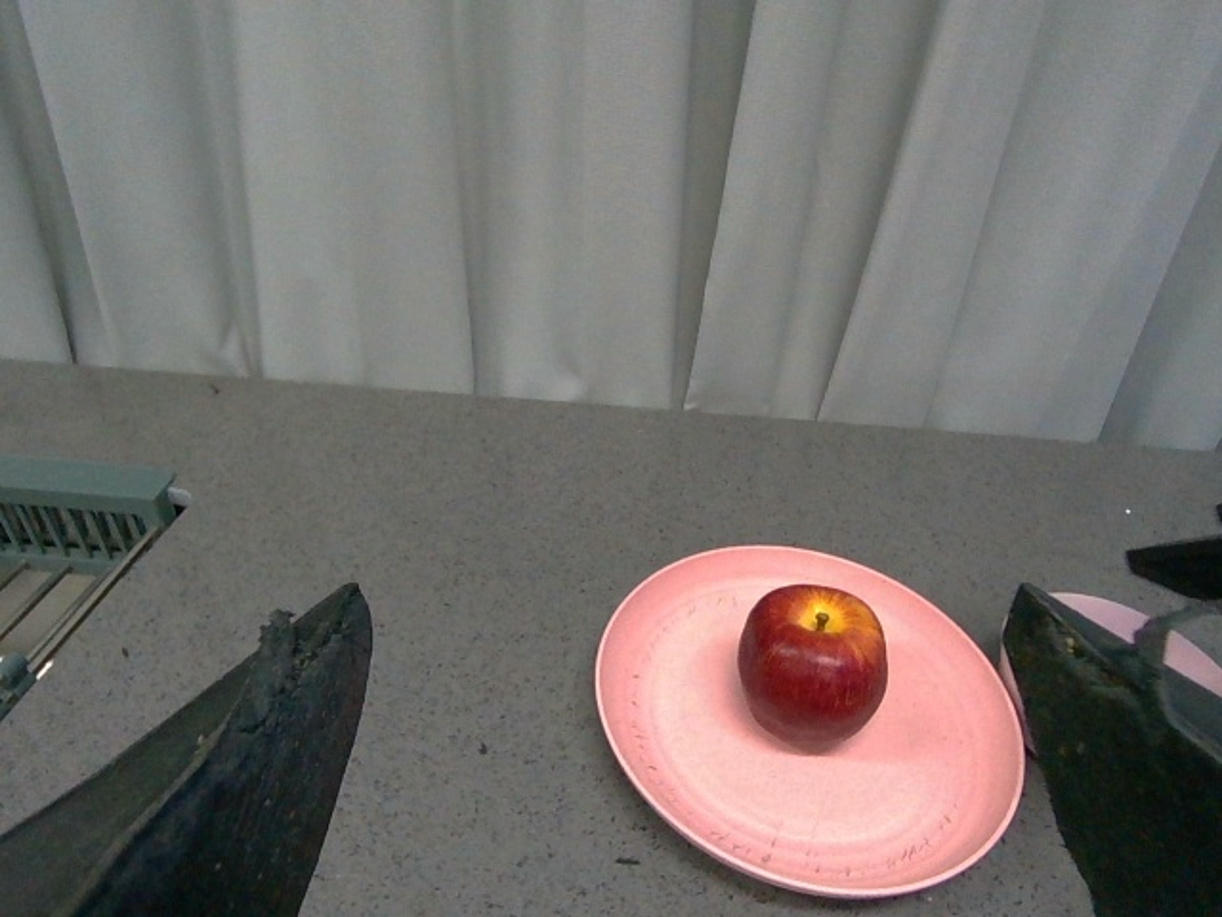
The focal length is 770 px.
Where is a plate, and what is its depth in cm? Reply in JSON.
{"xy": [881, 816], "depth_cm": 37.9}
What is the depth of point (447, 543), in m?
0.55
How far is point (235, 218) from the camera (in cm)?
67.1
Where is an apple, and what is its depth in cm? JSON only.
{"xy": [812, 648], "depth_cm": 37.6}
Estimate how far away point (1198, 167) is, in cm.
58.6
